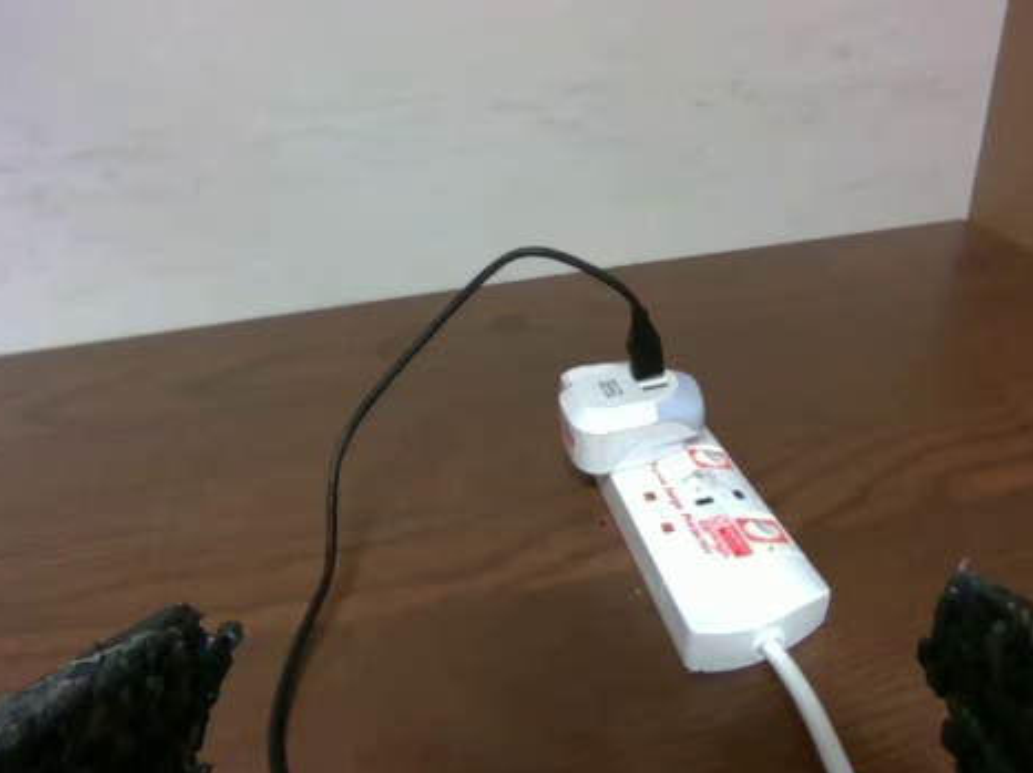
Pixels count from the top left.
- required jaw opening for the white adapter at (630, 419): 67 mm
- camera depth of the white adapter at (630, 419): 341 mm
